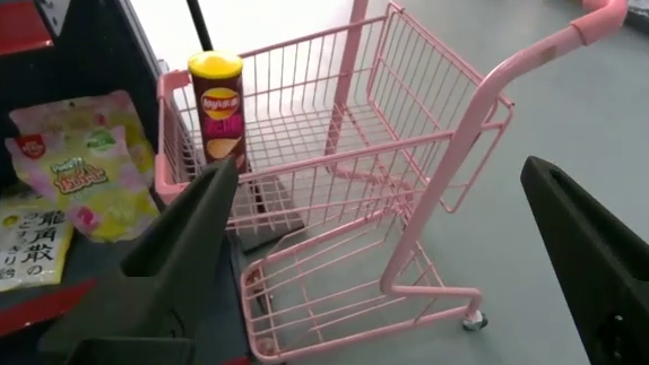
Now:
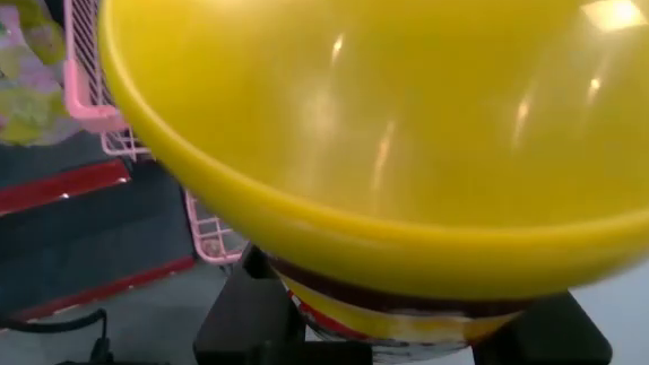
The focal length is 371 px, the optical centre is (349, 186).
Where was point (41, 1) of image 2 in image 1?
[139, 125]
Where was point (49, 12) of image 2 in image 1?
[143, 133]
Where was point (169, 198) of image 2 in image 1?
[226, 298]
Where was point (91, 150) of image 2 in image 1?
hidden
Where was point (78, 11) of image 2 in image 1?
[167, 123]
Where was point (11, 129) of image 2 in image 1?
[105, 226]
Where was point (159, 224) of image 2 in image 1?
[217, 324]
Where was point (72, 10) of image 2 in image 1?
[164, 122]
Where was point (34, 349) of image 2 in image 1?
out of view
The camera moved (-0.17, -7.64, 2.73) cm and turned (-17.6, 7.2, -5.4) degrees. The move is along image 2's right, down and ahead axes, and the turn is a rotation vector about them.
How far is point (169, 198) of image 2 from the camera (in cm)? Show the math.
Same point in image 1: (226, 298)
Lens distortion: small
With the camera's turn undone = (226, 298) rotated by (17.6, -7.2, 5.4) degrees = (173, 169)
Disparity in y = 169 - 198 = -29 px
Pixels from centre = 169 - 186 = -17 px
Depth = (focal length * move down - pixels from centre * move ahead) / disparity = (371 * (-7.64) - (-17) * 2.73) / (-29) = (-2834.44 - (-46.41)) / (-29) = -2788.03 / (-29) = 96.1 cm
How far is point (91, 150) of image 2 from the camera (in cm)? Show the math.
Same point in image 1: hidden, so can't triangulate
Depth by eye ~ 57.9 cm
